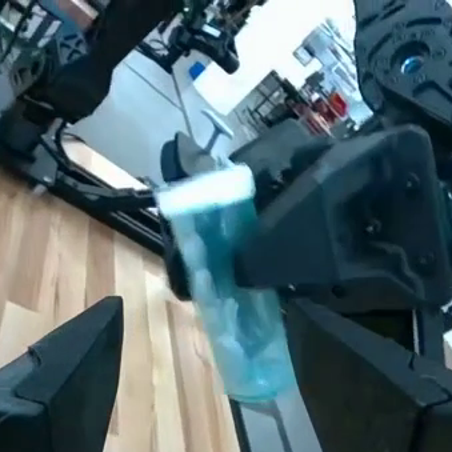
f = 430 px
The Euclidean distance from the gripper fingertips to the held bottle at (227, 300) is 1.2 centimetres.
